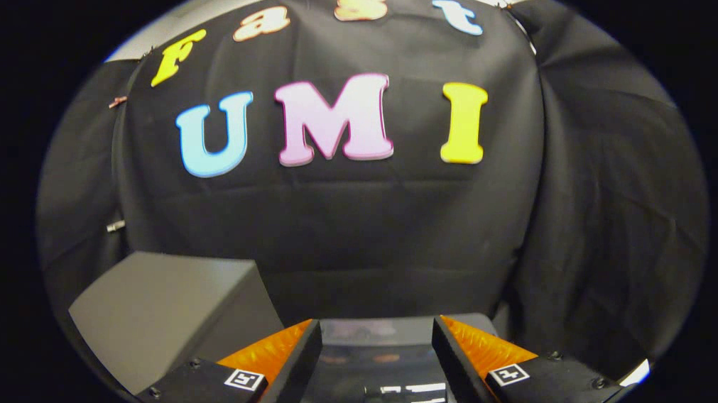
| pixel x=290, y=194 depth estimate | 74 centimeters |
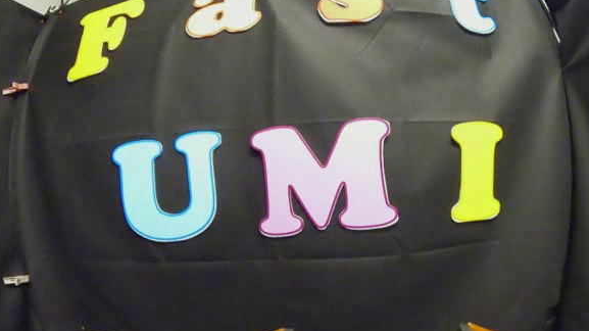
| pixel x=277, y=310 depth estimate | 82 centimeters |
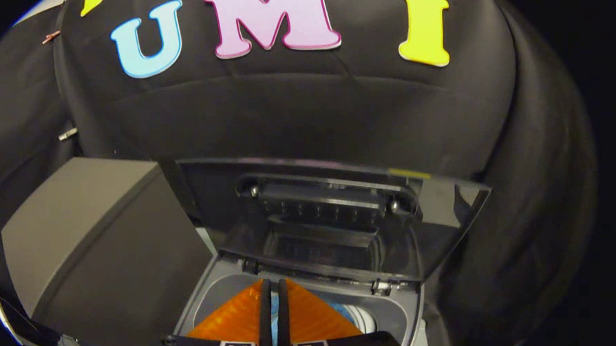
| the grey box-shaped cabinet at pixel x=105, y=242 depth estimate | 17 centimeters |
